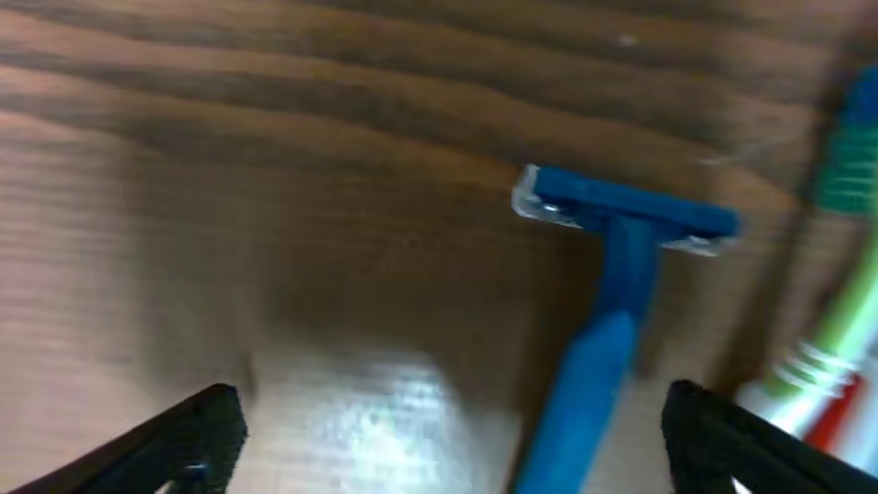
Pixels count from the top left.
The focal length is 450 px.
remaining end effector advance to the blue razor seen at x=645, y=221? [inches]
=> about 0.4 inches
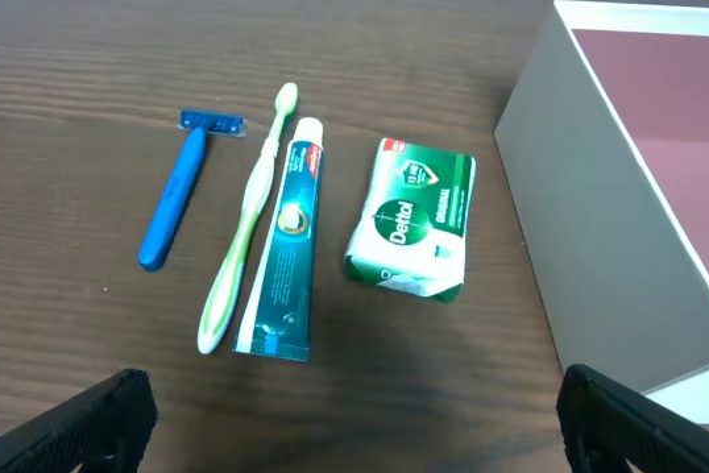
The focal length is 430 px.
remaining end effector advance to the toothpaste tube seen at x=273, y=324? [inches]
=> about 3.5 inches
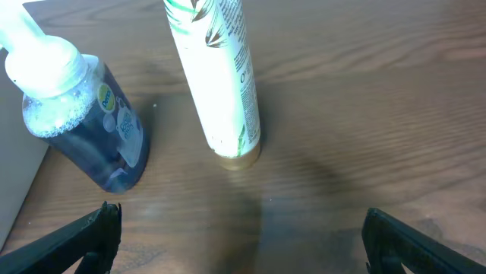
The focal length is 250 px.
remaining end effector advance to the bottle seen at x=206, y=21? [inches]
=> about 2.6 inches
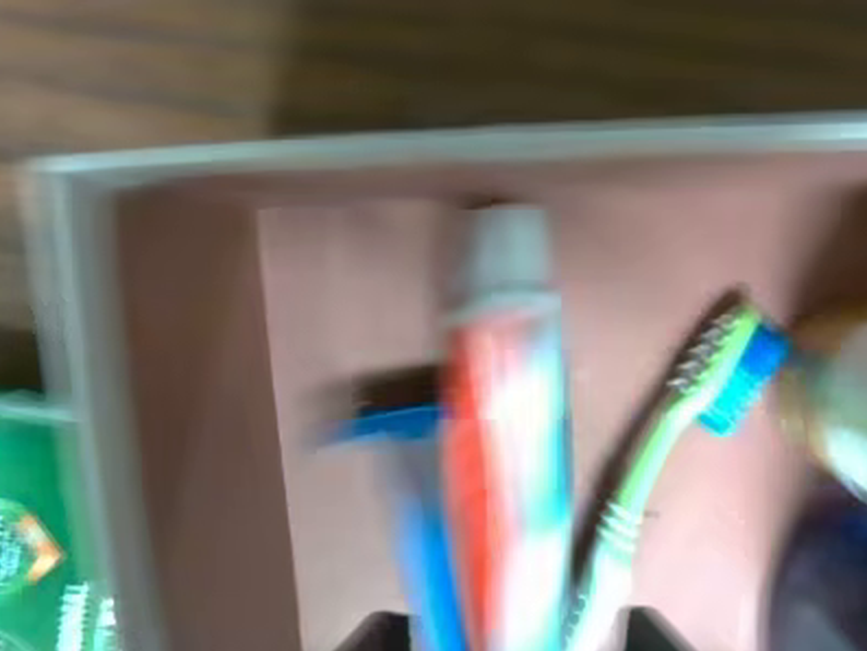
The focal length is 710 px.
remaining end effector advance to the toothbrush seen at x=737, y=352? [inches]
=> about 3.5 inches
